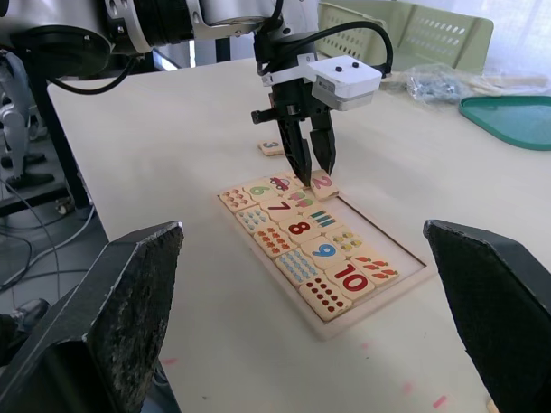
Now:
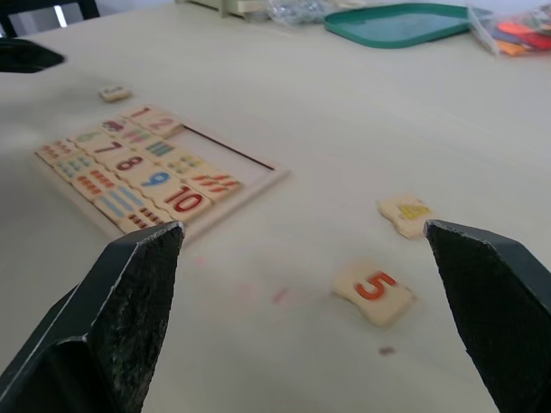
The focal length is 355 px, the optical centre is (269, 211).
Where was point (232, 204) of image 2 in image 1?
[392, 293]
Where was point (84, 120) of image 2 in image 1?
[250, 170]
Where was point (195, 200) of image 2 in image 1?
[360, 281]
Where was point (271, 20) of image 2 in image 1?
[407, 93]
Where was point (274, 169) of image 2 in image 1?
[426, 265]
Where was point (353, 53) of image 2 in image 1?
[489, 148]
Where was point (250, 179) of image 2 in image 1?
[405, 270]
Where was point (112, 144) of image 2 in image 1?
[281, 203]
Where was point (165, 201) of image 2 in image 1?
[336, 275]
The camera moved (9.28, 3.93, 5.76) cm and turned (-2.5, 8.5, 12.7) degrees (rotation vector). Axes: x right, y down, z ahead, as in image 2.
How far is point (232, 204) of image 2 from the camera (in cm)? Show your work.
Match in image 1: (392, 293)
Lens distortion: small
With the camera's turn undone = (392, 293) rotated by (2.5, -8.5, -12.7) degrees = (348, 252)
Parallax in x = 348 - 232 = 116 px
Pixels from centre = 348 - 269 = 79 px
Depth = (focal length × move right - pixels from centre × move ahead) / parallax = (355 × 9.28 - 79 × 5.76) / 116 = (3294.4 - 455.04) / 116 = 2839.36 / 116 = 24.5 cm
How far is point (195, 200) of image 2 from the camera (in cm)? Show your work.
Match in image 1: (360, 281)
Lens distortion: small
With the camera's turn undone = (360, 281) rotated by (2.5, -8.5, -12.7) degrees = (316, 248)
Parallax in x = 316 - 195 = 121 px
Pixels from centre = 316 - 269 = 47 px
Depth = (focal length × move right - pixels from centre × move ahead) / parallax = (355 × 9.28 - 47 × 5.76) / 121 = (3294.4 - 270.72) / 121 = 3023.68 / 121 = 25.0 cm
